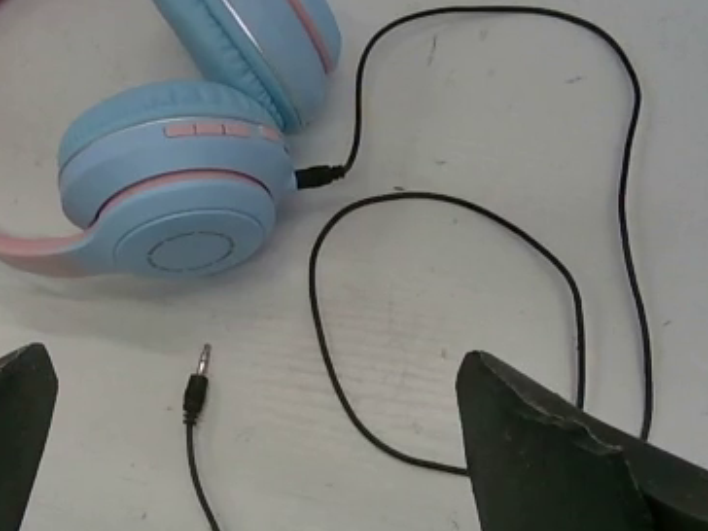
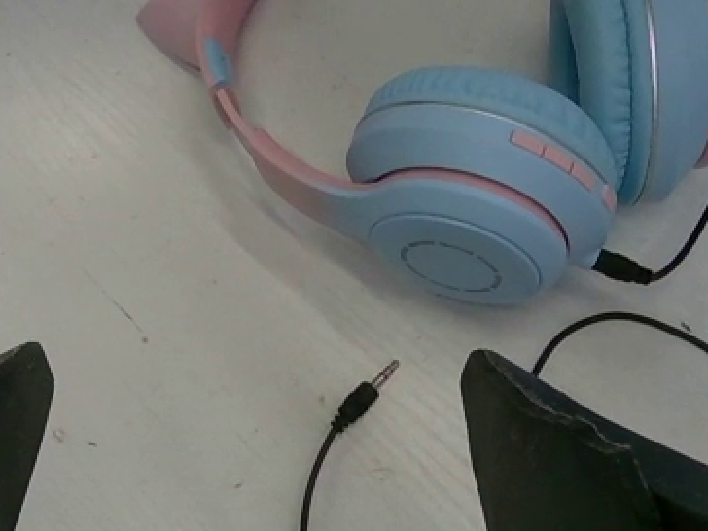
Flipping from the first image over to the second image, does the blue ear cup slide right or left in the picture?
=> right
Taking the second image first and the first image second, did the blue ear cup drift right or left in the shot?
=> left
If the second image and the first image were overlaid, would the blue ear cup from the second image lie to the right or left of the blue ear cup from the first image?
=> right
